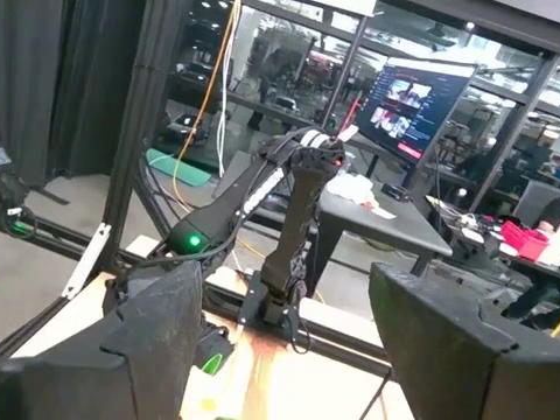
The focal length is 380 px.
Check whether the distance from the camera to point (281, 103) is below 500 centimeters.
Yes
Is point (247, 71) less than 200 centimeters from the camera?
No
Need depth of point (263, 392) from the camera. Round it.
About 64 centimeters from the camera.
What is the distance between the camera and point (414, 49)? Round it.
Around 348 centimeters.
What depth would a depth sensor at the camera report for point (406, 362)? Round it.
It's roughly 9 centimeters from the lens.
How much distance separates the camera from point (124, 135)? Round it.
Somewhere near 67 centimeters.
